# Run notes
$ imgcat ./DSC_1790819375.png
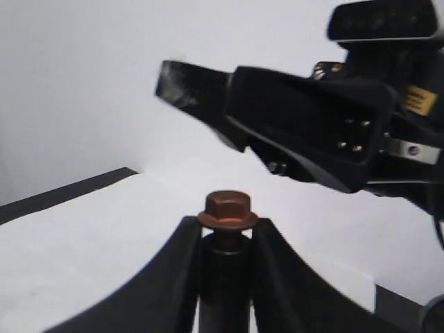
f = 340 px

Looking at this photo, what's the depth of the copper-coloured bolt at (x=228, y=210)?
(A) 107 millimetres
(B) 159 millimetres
A
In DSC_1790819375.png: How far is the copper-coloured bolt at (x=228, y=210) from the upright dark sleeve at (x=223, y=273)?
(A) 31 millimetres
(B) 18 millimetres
B
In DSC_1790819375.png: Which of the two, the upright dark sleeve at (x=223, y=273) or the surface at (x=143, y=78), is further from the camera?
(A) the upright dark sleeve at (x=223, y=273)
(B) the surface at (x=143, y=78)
B
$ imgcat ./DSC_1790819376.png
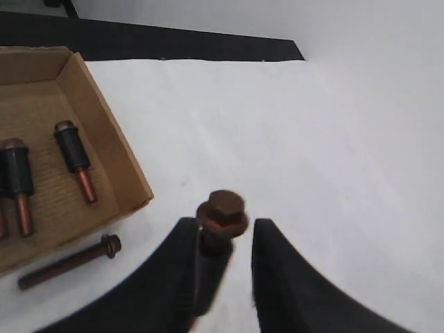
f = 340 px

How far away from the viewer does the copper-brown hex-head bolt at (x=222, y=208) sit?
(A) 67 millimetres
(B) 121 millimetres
B
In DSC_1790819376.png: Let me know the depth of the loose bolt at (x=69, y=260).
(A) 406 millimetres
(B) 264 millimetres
B
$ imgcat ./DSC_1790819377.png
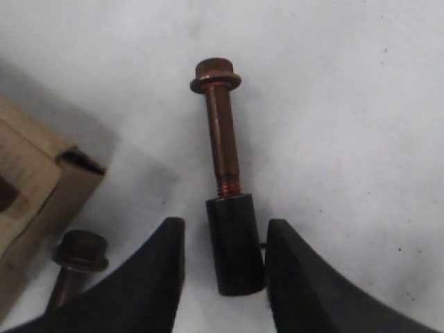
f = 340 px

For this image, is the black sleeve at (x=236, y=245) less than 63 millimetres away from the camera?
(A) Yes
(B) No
B
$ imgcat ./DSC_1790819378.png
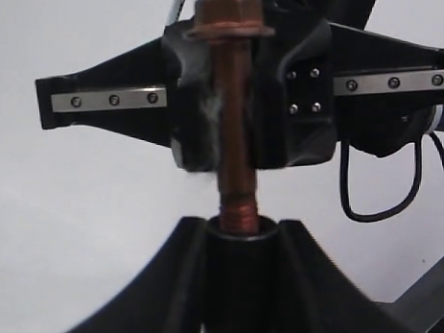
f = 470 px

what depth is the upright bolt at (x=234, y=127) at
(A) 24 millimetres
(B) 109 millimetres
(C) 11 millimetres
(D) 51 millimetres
B
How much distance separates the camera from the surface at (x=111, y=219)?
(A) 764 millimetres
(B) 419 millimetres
A
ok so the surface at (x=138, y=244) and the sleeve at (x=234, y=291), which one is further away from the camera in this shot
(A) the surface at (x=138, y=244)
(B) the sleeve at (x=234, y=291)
A
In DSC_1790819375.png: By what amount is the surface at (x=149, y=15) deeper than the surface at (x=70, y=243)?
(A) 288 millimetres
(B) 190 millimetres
B
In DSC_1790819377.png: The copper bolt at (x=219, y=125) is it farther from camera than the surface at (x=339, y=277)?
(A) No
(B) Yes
B
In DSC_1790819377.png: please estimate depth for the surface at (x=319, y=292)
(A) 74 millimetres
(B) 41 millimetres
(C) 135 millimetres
A
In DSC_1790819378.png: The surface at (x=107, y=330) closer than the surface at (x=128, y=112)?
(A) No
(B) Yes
B
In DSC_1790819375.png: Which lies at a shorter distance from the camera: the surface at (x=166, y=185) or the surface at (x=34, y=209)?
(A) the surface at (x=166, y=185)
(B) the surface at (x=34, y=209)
B
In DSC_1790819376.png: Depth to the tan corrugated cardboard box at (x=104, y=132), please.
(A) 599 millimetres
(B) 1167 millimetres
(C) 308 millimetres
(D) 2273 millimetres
C
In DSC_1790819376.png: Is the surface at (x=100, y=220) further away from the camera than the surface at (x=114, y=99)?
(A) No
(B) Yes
A
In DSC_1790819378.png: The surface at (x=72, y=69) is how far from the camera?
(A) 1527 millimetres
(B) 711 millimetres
B
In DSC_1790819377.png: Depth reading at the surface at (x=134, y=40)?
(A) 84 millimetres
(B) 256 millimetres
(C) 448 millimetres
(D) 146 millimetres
D
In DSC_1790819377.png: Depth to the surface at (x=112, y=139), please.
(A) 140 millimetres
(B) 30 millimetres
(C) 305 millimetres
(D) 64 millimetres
A
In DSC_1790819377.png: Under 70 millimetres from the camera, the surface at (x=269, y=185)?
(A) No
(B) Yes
A
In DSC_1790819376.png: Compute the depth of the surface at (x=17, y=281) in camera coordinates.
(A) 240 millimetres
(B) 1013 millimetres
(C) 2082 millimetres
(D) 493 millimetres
A
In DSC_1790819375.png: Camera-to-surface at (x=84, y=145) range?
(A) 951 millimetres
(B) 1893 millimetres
A
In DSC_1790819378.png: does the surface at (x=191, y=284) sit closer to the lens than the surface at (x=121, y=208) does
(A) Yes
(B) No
A
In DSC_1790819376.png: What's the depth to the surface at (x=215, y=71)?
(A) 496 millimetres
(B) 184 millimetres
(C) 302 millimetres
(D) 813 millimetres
A
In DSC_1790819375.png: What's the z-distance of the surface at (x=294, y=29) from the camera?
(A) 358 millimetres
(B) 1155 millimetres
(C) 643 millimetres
C
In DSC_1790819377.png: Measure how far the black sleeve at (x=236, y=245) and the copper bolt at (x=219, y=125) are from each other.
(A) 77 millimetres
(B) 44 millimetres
B
